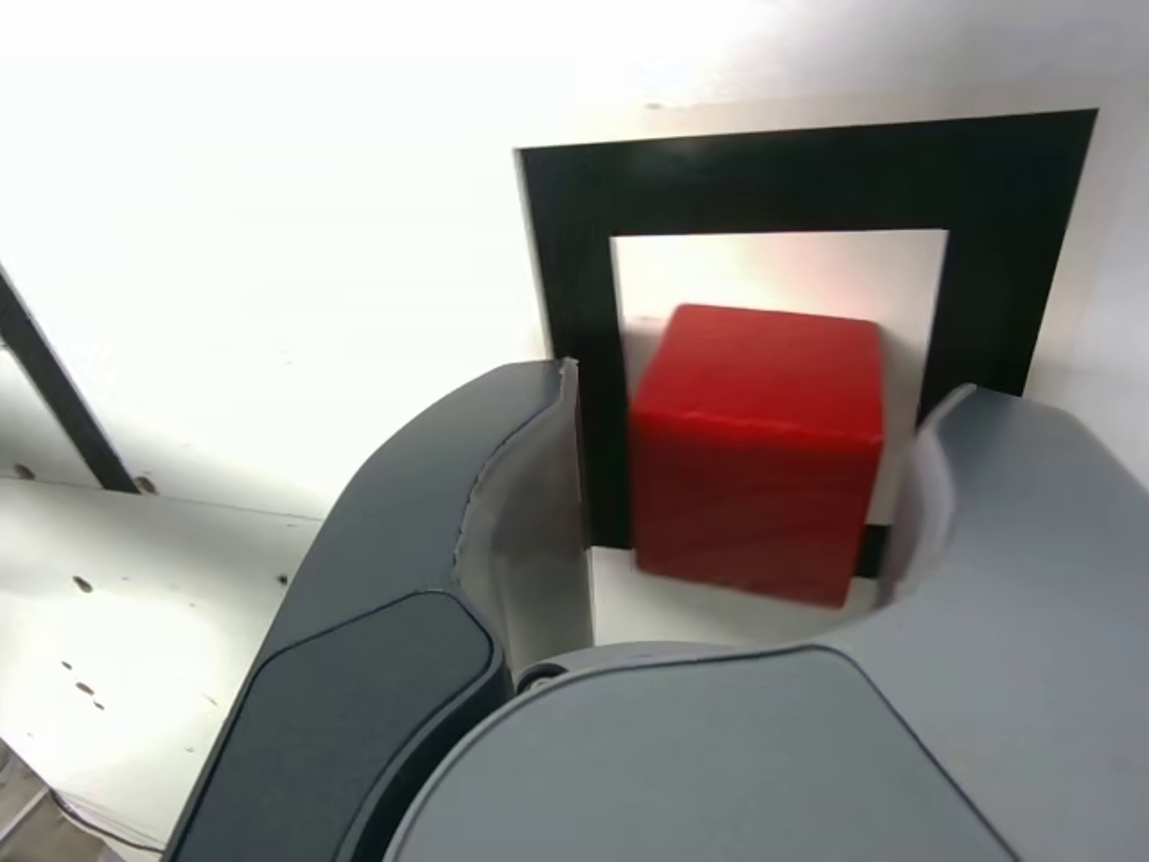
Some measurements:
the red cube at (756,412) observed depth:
11.2 cm.
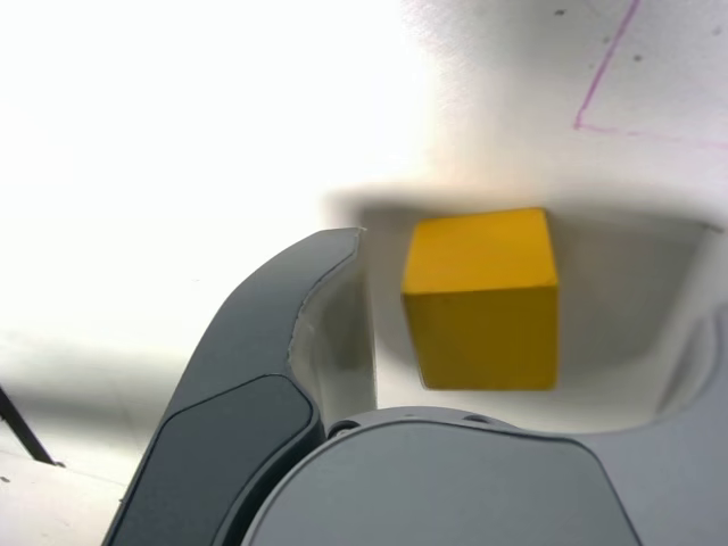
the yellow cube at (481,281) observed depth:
11.3 cm.
